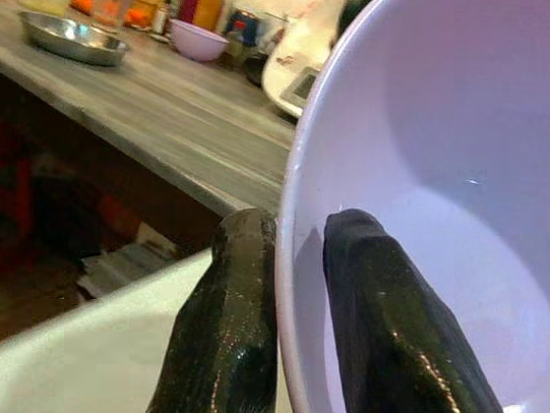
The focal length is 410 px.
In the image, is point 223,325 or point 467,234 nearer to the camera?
point 223,325

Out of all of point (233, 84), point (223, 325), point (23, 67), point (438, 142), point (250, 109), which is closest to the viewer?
point (223, 325)

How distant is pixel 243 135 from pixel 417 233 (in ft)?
1.538

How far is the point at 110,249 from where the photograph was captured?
3.974 feet

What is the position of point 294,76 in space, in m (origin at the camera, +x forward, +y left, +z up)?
(0.784, -0.035, 0.244)

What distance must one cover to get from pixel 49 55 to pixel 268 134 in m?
0.341

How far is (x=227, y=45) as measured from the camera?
1.043 m

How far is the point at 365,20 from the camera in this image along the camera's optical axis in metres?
0.077

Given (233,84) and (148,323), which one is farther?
(233,84)

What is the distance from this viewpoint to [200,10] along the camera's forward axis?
3.457 ft

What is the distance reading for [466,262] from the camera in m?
0.127

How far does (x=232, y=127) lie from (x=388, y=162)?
0.491 m

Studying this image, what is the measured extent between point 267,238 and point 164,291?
163 millimetres

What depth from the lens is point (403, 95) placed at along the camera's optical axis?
109 millimetres

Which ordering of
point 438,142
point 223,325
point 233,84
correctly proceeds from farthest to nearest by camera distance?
point 233,84, point 438,142, point 223,325

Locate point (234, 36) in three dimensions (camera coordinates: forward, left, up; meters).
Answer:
(1.036, 0.103, 0.426)

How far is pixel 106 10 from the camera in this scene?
0.849 meters

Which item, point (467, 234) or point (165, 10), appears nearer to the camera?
point (467, 234)

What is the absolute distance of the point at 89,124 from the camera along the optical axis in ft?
1.407

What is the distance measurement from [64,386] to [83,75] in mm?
507

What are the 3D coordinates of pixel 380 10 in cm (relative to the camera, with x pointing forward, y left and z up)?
(7.9, -2.0, 3.7)

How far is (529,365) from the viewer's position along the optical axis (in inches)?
4.95
